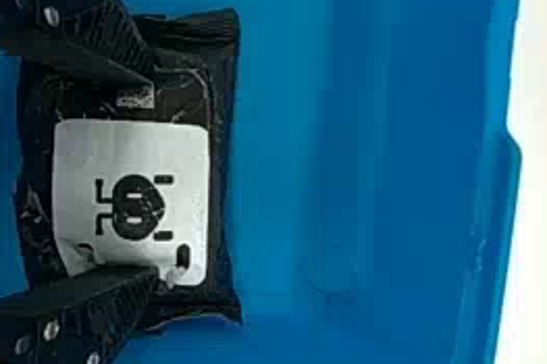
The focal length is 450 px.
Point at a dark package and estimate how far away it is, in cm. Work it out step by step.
Pixel: (119, 196)
Opposite edges: (23, 171), (225, 170)
Span in pixels = √((225 - 23)² + (171 - 170)²) = 202 px
Real span ≈ 7.2 cm
Distance = focal length · real span / span in pixels = 450 · 7.2 / 202 = 16.0 cm
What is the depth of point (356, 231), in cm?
21.9
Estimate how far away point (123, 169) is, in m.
0.163
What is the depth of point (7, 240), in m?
0.178
